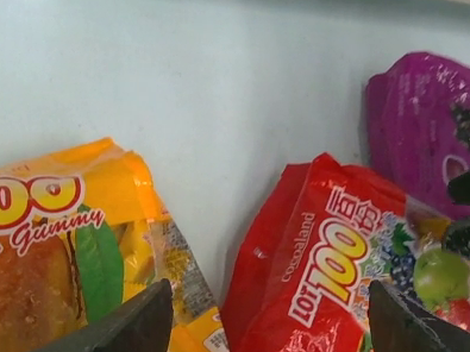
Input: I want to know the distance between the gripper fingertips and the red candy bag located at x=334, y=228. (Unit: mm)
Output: around 108 mm
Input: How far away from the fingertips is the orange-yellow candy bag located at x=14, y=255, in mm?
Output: around 91 mm
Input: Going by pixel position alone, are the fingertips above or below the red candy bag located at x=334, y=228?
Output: below
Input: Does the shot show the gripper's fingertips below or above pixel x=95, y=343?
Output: above
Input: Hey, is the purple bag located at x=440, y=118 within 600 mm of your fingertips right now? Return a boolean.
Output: true
